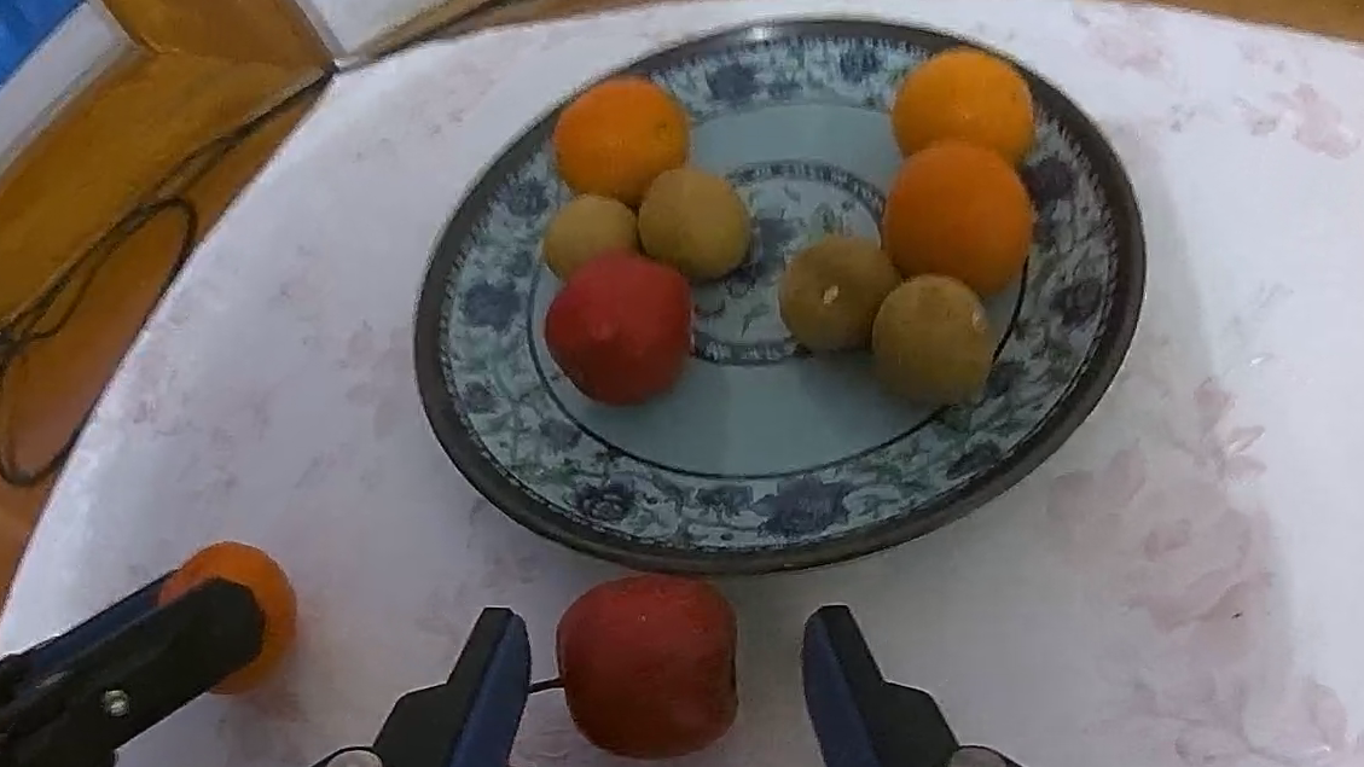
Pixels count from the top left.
Question: Picture-wise, does getting the blue patterned plate at (778, 459) to the red apple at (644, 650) require moving it down or up?
Answer: down

Question: Is the red apple narrow enough to be grasped by fingers that can open only to 1.2 centimeters? Reply YES or NO.
Answer: NO

